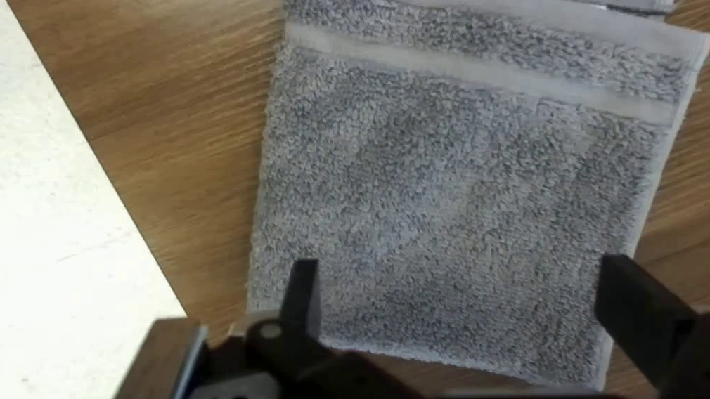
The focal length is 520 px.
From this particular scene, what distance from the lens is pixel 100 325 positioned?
105.7 cm

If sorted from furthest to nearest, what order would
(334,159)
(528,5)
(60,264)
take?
(60,264)
(334,159)
(528,5)

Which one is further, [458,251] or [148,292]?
[148,292]

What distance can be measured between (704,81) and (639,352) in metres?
0.147

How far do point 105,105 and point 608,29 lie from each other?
0.209m

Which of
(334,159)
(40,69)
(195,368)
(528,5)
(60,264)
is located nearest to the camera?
(195,368)

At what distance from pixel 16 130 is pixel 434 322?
3.185 feet

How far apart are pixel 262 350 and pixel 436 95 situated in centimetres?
13.3

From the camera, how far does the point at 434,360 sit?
23.6 cm

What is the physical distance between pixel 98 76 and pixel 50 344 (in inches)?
41.41

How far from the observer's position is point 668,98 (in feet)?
0.661

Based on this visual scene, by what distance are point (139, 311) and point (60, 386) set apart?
0.904 feet

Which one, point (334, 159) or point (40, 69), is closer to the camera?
point (334, 159)

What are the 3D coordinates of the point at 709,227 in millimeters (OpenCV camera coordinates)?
(169, 13, 239)

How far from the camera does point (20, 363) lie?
42.93 inches

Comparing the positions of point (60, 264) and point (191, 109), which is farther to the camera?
point (60, 264)

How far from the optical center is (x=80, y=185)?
97.2 cm

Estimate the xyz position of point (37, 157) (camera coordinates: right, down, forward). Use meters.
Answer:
(-0.571, -0.074, 0.959)

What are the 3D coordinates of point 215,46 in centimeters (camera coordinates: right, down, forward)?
(-5.9, -6.4, 22.3)

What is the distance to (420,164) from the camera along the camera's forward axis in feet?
0.703

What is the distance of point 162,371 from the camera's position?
99 millimetres

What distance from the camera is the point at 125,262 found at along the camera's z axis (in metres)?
1.015

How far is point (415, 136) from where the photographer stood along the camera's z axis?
0.693 ft
